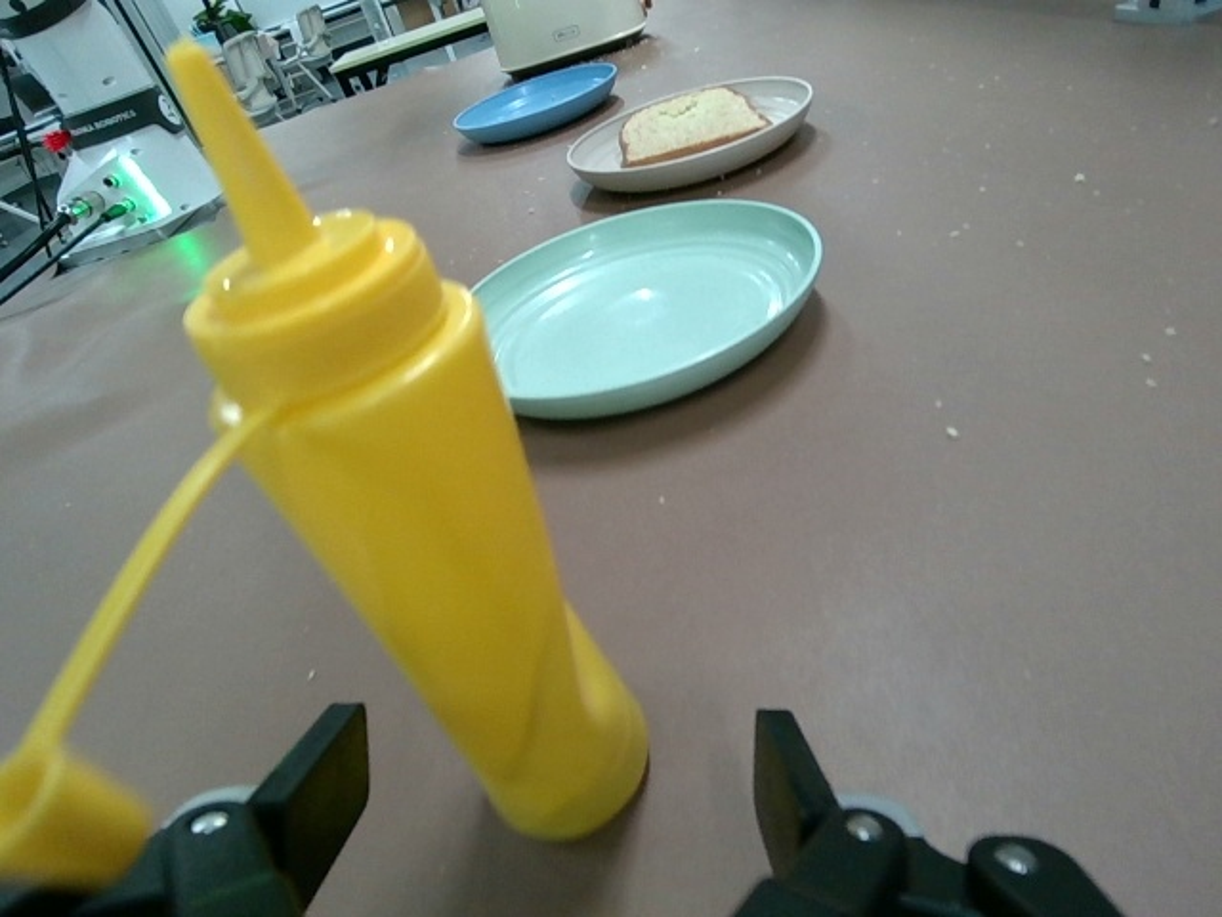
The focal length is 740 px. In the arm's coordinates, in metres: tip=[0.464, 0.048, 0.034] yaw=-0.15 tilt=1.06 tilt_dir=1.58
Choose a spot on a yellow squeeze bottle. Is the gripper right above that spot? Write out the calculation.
Yellow squeeze bottle: pixel (329, 329)
Spot straight below the gripper: (566, 730)
Error right in the picture: about 0.002 m
Error up in the picture: about -0.004 m
Picture right, in the arm's axes = (cos(yaw), sin(yaw)) = (cos(-0.15), sin(-0.15)) = (0.989, -0.149)
Picture up, in the arm's axes = (-sin(yaw), cos(yaw)) = (0.149, 0.989)
Move = error right * picture right + error up * picture up = 0.002 * (0.989, -0.149) + (-0.004) * (0.149, 0.989) = (0.001, -0.004) m
Goal = tip + move = (0.464, 0.048) + (0.001, -0.004) = (0.465, 0.044) m
Distance to move = sqrt(0.001^2 + (-0.004)^2) = 0.004 m
Lined up (within 0.02 m)? 0.004 < 0.02, so yes
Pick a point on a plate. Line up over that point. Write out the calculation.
Plate: pixel (646, 304)
Spot straight below the gripper: (566, 730)
Error right in the picture: about 0.021 m
Error up in the picture: about 0.273 m
Picture right, in the arm's axes = (cos(yaw), sin(yaw)) = (cos(-0.15), sin(-0.15)) = (0.989, -0.149)
Picture up, in the arm's axes = (-sin(yaw), cos(yaw)) = (0.149, 0.989)
Move = error right * picture right + error up * picture up = 0.021 * (0.989, -0.149) + 0.273 * (0.149, 0.989) = (0.061, 0.267) m
Goal = tip + move = (0.464, 0.048) + (0.061, 0.267) = (0.525, 0.315) m
Distance to move = sqrt(0.061^2 + 0.267^2) = 0.274 m
Lined up to begin with (within 0.02 m)? 0.274 >= 0.02, so no
